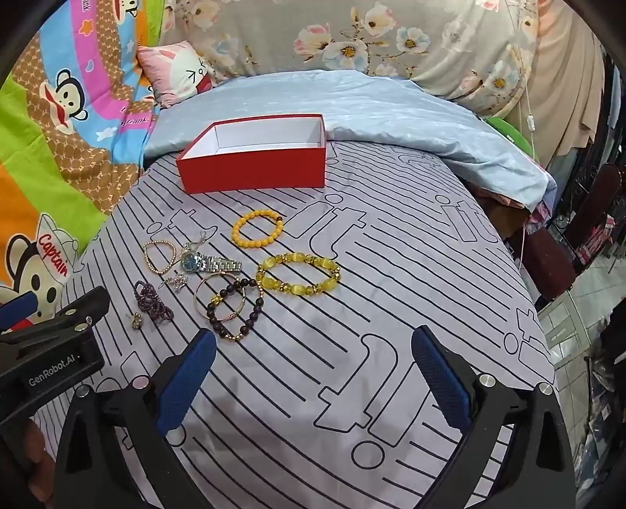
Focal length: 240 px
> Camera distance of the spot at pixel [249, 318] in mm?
220 mm.
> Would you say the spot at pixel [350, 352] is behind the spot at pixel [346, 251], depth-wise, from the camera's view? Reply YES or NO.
NO.
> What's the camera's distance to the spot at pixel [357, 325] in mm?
215 mm.
